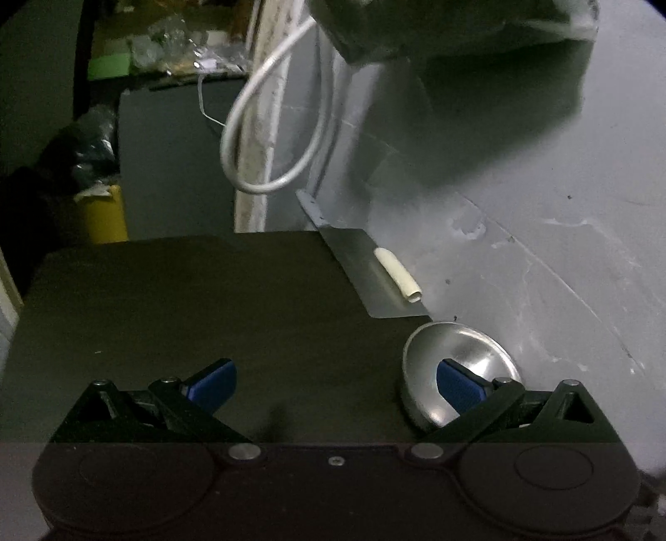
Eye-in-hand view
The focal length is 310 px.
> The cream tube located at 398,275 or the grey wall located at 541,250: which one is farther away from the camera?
cream tube
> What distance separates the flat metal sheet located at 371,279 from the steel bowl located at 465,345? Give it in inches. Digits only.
5.9
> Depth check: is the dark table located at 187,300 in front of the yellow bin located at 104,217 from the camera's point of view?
Yes.
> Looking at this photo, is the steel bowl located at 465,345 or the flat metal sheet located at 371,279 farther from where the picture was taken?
flat metal sheet
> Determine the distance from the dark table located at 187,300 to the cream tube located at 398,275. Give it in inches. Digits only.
9.6
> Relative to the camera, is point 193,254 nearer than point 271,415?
No.
